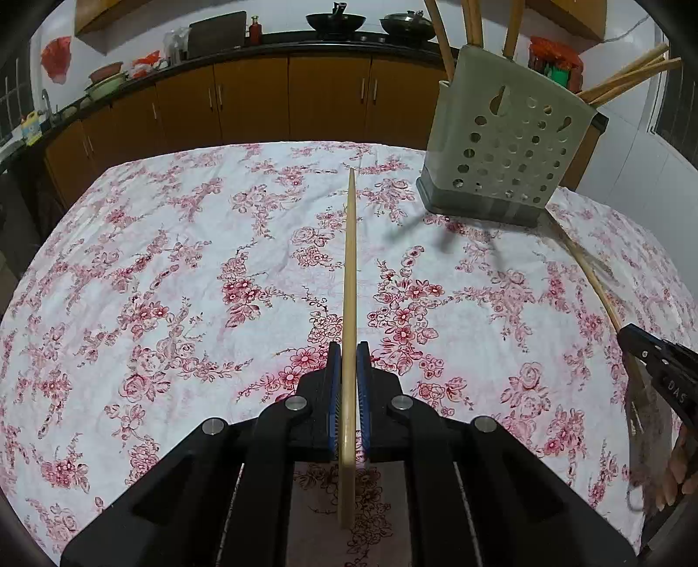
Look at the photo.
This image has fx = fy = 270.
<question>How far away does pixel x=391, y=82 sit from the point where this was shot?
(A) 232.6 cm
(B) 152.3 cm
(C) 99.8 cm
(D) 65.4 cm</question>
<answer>C</answer>
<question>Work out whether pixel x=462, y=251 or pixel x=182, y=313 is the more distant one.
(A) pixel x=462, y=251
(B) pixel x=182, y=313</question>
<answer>A</answer>
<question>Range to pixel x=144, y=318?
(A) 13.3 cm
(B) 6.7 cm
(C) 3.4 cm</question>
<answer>A</answer>
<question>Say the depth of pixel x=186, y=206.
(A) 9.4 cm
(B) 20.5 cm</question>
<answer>B</answer>
